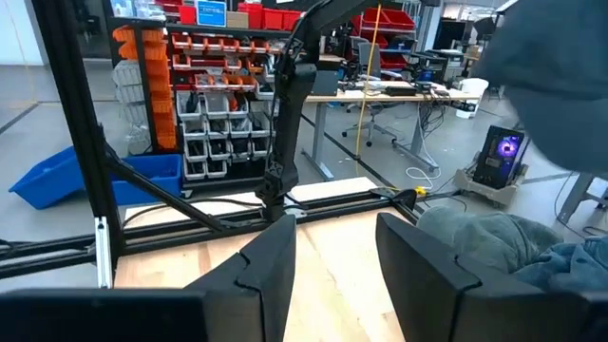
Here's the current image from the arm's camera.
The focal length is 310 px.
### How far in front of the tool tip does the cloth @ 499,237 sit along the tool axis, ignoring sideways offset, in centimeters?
27.5

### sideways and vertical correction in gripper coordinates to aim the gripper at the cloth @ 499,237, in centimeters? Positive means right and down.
(26.5, 18.2)

